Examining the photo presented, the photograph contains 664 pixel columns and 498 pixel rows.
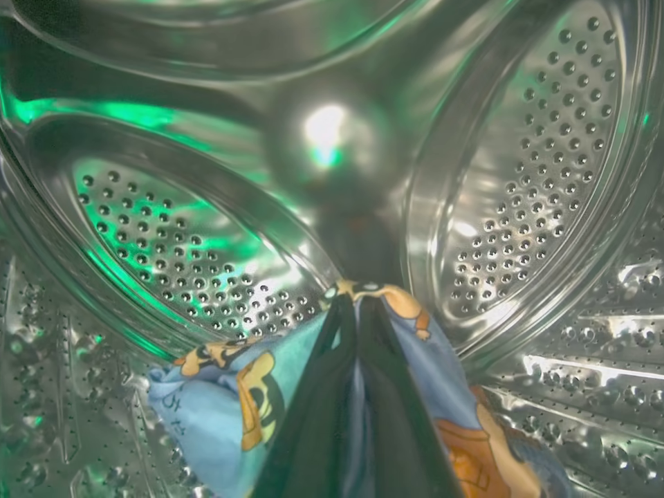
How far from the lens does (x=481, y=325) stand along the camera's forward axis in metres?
0.32

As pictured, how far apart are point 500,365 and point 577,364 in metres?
0.07

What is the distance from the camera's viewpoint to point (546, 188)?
265 mm

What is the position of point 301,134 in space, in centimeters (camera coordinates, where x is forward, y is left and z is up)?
(25.6, 2.3, 8.6)

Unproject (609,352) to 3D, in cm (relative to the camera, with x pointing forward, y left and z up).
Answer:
(24.6, -21.6, -8.1)

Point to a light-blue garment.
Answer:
(214,394)

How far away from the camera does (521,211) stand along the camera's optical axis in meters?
0.28

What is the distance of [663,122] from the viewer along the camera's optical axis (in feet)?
0.72

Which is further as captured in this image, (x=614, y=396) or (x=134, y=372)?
(x=134, y=372)

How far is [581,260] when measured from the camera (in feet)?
0.92

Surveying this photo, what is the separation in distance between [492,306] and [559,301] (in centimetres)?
5.9

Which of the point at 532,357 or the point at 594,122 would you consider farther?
the point at 532,357

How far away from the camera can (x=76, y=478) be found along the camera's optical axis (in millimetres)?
225

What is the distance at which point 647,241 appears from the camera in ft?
0.80

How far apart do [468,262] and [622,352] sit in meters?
0.13

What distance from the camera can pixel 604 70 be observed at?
0.23 m

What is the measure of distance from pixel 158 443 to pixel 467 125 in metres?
0.34
